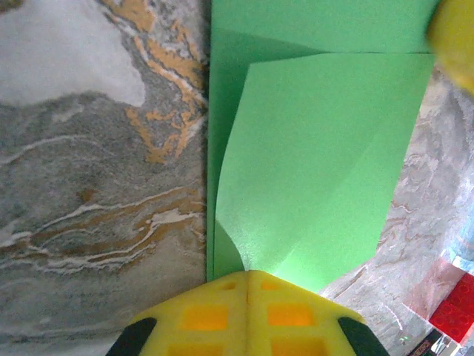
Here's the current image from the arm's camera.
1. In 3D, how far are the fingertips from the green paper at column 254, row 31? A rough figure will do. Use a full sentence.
The green paper at column 254, row 31 lies roughly 3 inches from the fingertips.
